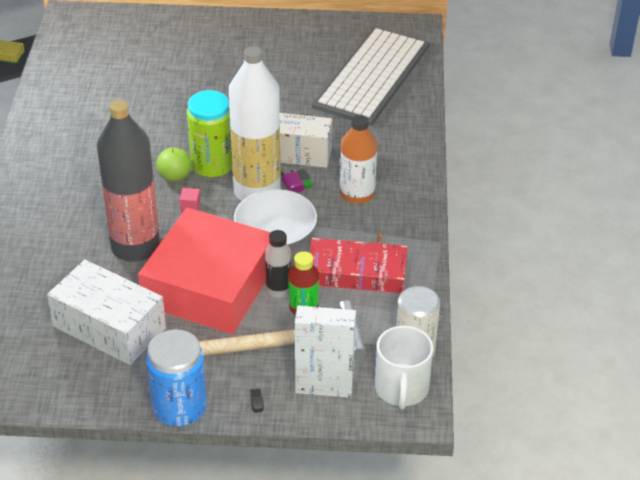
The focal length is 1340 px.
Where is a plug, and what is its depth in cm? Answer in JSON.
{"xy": [256, 400], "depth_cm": 209.9}
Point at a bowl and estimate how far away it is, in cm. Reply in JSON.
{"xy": [278, 213], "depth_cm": 243.3}
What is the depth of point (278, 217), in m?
2.426
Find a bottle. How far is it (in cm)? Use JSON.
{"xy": [255, 127], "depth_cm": 233.4}
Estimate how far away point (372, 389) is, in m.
2.138
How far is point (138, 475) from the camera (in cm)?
283.8
